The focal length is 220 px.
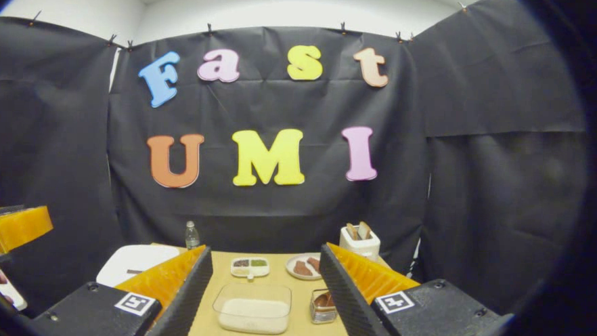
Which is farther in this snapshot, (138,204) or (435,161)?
(435,161)

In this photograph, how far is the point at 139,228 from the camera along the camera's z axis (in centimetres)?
91.4

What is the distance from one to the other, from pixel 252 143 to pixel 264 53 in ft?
1.997

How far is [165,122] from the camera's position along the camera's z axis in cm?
93.2

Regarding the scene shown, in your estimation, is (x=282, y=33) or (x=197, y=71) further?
(x=282, y=33)

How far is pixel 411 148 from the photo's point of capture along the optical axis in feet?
3.811

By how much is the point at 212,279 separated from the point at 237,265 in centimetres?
14.1

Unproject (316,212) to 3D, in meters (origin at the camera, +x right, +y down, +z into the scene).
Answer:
(0.097, 0.257, 1.096)

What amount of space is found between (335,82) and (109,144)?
130.0cm

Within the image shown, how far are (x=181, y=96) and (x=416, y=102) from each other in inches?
54.60

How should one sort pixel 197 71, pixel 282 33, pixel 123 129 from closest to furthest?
pixel 123 129 → pixel 197 71 → pixel 282 33

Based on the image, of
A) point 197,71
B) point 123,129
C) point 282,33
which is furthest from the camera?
point 282,33

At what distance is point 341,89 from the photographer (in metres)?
1.137

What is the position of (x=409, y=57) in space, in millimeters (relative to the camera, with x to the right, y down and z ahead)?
(826, -856, 1204)

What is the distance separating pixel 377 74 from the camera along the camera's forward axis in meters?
1.173

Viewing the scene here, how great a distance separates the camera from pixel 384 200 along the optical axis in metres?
1.137

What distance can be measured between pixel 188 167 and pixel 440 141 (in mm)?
1380

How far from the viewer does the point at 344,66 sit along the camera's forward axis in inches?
45.33

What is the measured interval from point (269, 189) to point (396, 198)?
2.336ft

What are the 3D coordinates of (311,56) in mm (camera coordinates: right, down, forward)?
(104, -740, 1131)

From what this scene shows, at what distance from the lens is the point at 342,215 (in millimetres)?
1114

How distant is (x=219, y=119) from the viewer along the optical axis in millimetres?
1033
